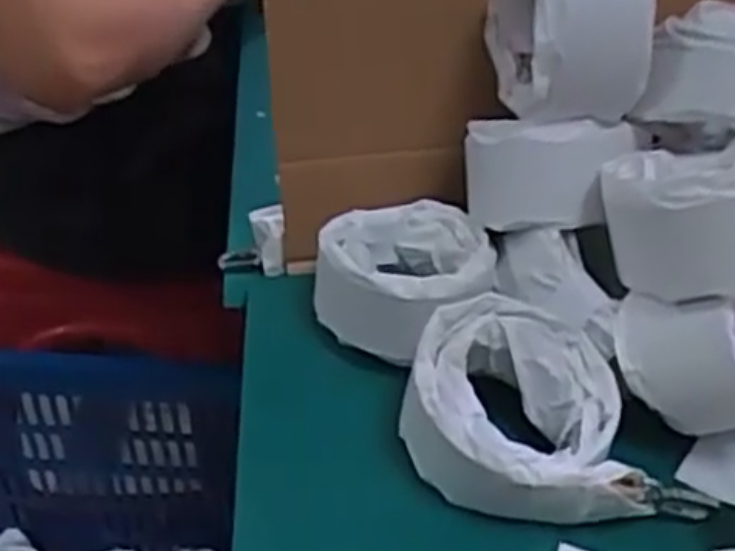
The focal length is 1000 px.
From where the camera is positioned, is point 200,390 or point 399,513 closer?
point 399,513

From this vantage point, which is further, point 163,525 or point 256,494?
point 163,525

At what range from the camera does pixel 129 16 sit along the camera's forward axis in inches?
26.25

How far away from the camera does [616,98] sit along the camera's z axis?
0.489 metres

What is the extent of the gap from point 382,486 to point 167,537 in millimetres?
749

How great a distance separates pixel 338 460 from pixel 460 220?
0.145 m

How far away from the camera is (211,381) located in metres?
0.984

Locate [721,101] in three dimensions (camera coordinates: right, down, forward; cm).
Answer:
(17.0, -8.4, 49.1)

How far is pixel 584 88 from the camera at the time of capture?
0.481m

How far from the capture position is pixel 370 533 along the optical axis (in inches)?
18.38

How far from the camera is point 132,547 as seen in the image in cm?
117.0

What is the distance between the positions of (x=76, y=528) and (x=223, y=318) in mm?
352

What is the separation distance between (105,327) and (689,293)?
76.8cm

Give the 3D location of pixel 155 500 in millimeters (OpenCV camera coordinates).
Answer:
(-257, 272, 1210)

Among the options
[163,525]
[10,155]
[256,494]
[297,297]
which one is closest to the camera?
[256,494]

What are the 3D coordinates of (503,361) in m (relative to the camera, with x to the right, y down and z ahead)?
(0.066, 0.042, 0.496)

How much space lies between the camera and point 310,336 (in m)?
0.562

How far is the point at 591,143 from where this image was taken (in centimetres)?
50.1

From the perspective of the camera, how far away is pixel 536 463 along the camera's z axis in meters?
0.436

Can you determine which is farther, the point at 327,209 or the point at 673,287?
the point at 327,209

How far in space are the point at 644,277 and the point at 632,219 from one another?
29mm

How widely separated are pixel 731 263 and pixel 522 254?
115 mm

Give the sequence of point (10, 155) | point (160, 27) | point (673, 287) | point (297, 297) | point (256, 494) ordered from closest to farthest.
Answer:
point (673, 287), point (256, 494), point (297, 297), point (160, 27), point (10, 155)
